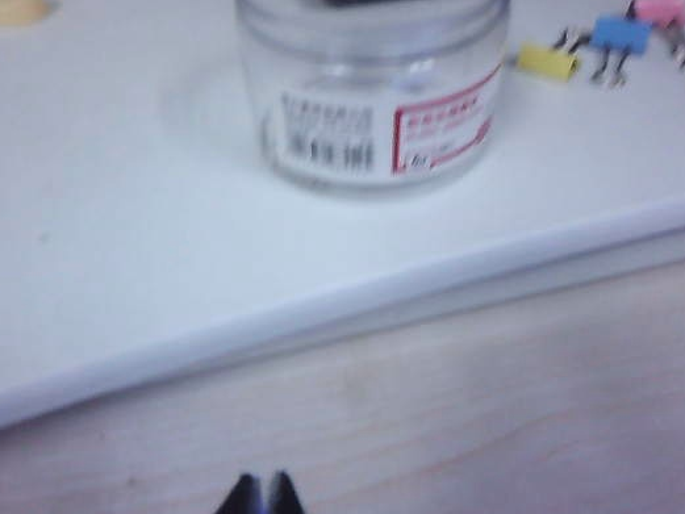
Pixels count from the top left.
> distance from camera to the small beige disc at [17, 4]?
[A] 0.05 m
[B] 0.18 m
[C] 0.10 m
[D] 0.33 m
[D]
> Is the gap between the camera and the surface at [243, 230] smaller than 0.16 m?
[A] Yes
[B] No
[B]
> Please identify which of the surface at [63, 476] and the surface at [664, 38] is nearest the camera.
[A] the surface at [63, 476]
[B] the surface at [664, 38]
[A]
